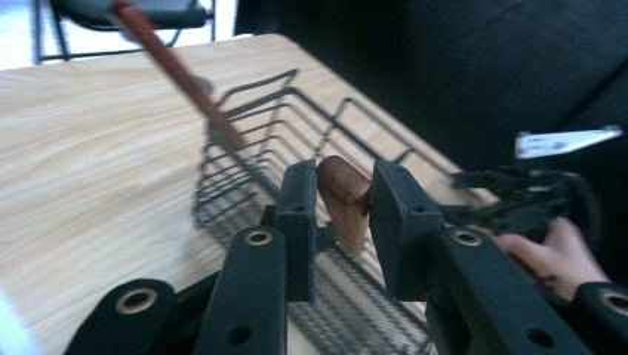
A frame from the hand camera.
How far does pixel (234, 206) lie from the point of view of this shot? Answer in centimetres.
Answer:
I'd say 30.4 centimetres.
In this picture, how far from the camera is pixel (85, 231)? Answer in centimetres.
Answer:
24.4 centimetres.
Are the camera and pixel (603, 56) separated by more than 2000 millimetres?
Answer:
Nope.
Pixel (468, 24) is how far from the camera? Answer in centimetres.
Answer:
Somewhere near 109.4 centimetres.
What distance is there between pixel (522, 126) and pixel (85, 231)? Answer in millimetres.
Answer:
Straight line: 1243 millimetres.
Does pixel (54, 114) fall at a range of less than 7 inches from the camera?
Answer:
Nope.
